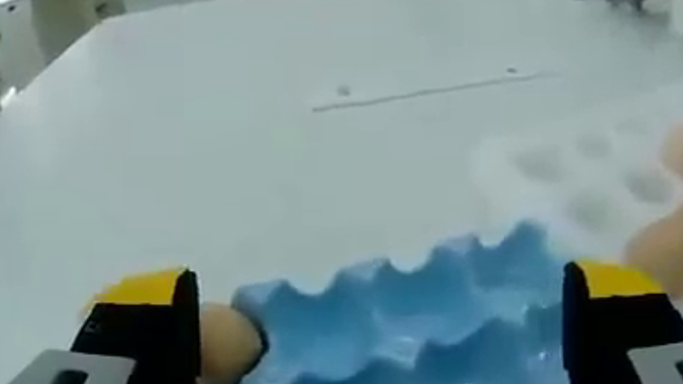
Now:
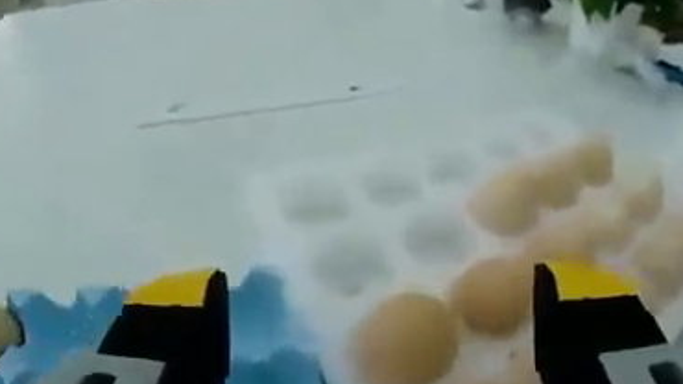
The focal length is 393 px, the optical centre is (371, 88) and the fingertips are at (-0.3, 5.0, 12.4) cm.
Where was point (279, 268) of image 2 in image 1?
[539, 219]
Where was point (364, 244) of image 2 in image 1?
[597, 192]
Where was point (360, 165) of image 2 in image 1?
[562, 129]
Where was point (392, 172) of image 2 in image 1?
[591, 135]
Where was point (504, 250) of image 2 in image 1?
out of view
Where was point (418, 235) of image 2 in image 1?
[632, 183]
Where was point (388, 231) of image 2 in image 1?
[609, 182]
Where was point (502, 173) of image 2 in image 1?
[680, 129]
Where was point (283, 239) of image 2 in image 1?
[530, 194]
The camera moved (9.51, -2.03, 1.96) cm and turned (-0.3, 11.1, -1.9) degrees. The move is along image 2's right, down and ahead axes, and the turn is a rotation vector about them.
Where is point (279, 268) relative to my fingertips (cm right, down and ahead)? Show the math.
Same point in image 1: (539, 219)
Lens distortion: too large to triangulate
Depth by eye ≈ 18.1 cm
Right of the camera ≈ -4.7 cm
Down from the camera ≈ 9.1 cm
Offset = (right, down, depth) - fingertips = (-4.7, 9.1, 18.1) - (-0.3, 5.0, 12.4) = (-4.4, 4.1, 5.7) cm
If I closed now, would that point be between the fingertips? no
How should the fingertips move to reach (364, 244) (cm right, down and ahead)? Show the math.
Same point in image 1: (597, 192)
Lens distortion: too large to triangulate
Depth by eye ≈ 20.4 cm
Right of the camera ≈ -0.4 cm
Down from the camera ≈ 8.6 cm
Offset = (right, down, depth) - fingertips = (-0.4, 8.6, 20.4) - (-0.3, 5.0, 12.4) = (-0.1, 3.6, 8.0) cm
If I closed now, would that point be between the fingertips? no
